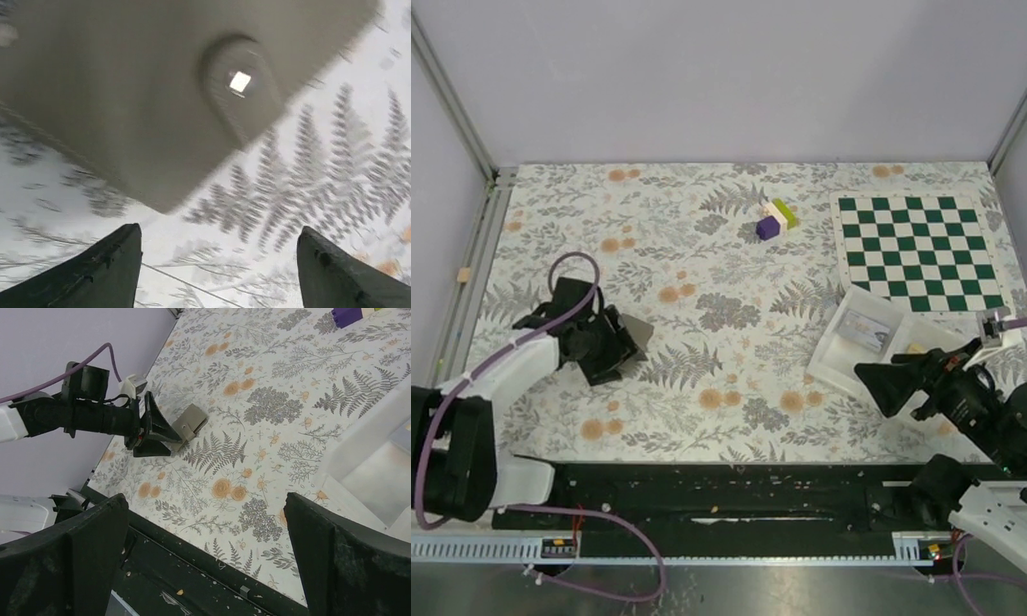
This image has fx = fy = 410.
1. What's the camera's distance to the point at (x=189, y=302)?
roughly 206 mm
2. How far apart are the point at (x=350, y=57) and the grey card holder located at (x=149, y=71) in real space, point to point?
roughly 83 mm
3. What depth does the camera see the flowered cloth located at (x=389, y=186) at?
roughly 224 mm
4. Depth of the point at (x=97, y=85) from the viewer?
roughly 131 mm
